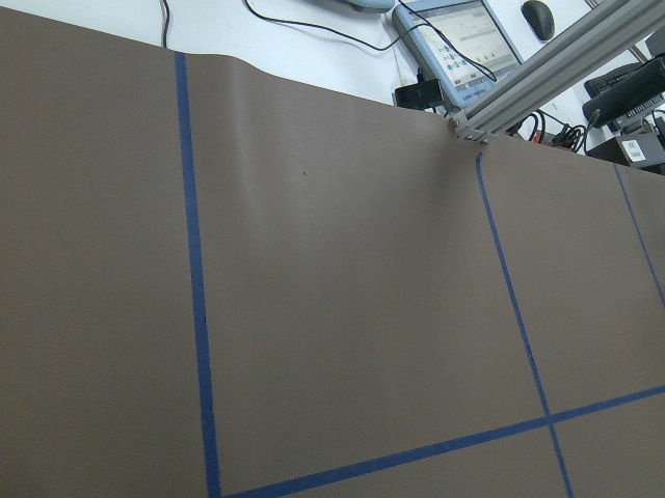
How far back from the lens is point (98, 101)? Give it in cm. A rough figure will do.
Its depth is about 40 centimetres.

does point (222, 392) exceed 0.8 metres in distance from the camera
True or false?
false

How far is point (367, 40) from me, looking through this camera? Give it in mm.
795 millimetres.

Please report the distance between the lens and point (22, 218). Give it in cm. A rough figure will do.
It's roughly 34 centimetres from the lens.

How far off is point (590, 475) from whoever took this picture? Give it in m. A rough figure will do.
0.57 metres from the camera.

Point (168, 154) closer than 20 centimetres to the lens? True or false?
false

